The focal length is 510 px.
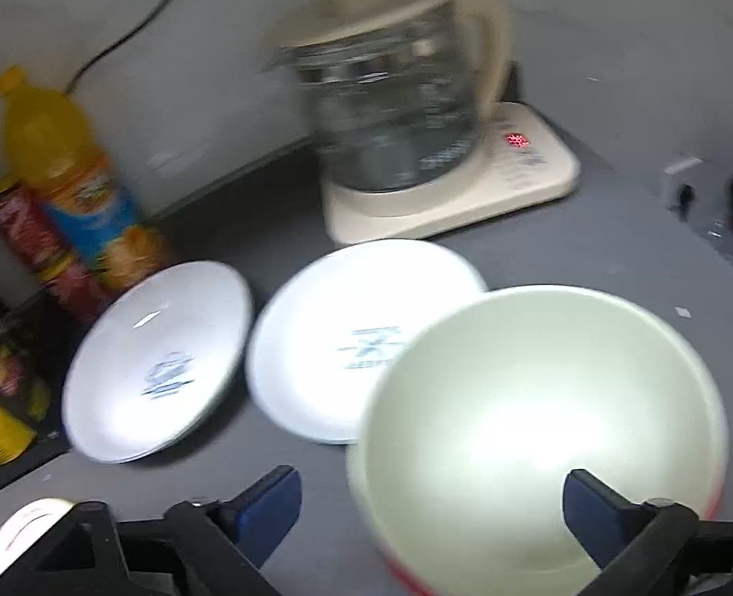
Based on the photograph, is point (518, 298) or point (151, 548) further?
point (518, 298)

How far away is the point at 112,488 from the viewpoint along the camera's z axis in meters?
0.37

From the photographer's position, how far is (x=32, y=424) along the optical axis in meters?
0.38

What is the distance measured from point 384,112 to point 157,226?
302mm

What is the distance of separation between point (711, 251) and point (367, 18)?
311 mm

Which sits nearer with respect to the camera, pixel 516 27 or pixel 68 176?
pixel 68 176

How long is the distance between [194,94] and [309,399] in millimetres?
330

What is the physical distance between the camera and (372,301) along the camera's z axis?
1.307 ft

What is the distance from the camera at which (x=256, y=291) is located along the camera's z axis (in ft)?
1.53

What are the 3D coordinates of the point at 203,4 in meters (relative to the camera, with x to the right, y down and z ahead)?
(-0.161, -0.280, 0.415)

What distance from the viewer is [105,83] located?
42.9 cm

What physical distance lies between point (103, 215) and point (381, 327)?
27.7 cm

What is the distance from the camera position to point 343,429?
1.048ft

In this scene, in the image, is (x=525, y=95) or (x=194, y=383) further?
(x=525, y=95)

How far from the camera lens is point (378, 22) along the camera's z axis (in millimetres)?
308

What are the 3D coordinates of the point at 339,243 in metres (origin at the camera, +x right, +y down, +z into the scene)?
(-0.023, -0.047, 0.439)

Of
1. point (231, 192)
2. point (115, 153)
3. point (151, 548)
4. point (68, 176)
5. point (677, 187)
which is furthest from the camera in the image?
point (677, 187)

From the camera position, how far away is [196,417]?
35.5 centimetres

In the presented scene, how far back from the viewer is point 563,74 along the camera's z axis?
1.879 ft

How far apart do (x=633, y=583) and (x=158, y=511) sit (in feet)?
1.21

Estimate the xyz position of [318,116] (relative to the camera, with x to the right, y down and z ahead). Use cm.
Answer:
(-3.9, -14.2, 38.5)

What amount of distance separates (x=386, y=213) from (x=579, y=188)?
0.575ft

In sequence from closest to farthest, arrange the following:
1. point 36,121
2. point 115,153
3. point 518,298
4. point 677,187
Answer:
1. point 518,298
2. point 36,121
3. point 115,153
4. point 677,187
